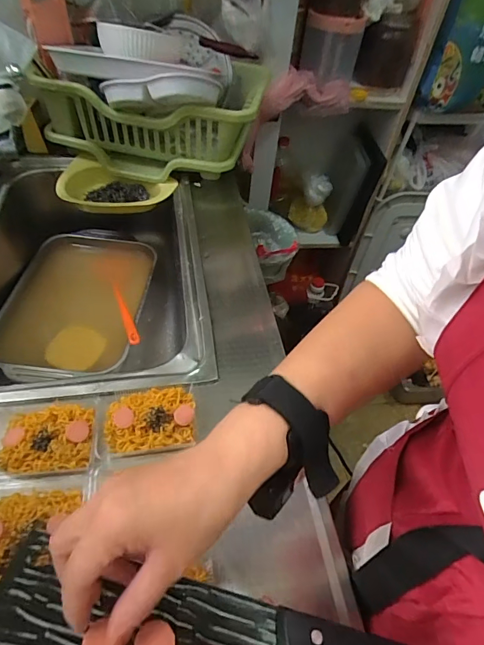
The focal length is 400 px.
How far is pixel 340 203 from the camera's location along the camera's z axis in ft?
4.13

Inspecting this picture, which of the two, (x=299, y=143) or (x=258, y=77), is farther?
(x=299, y=143)

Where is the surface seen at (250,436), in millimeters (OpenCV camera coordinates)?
(5, 69, 249)

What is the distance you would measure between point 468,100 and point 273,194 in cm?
53.8

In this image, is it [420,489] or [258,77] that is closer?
[420,489]

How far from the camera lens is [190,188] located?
81.7 cm

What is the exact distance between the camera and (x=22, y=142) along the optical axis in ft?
2.79

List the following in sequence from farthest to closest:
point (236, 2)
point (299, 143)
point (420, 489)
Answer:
point (299, 143) → point (236, 2) → point (420, 489)

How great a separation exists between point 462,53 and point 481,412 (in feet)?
3.41

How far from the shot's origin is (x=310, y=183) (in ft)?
4.15

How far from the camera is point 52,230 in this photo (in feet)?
2.85

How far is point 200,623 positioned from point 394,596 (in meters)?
0.17

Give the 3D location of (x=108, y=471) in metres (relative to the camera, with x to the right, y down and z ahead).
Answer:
(-0.140, 0.156, 0.426)

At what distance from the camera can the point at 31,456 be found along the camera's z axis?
1.390 ft

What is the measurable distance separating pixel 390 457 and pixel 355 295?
0.549 ft

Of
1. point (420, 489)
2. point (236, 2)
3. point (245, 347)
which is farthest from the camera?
point (245, 347)

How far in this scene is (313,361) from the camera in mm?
281

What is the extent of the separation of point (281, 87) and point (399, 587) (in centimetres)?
92.3

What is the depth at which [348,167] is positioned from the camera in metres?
1.28

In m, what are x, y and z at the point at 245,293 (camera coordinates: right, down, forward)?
(0.011, -0.104, 1.435)

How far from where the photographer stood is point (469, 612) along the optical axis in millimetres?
266

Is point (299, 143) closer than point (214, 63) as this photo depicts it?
No

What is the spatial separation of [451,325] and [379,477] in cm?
21.4
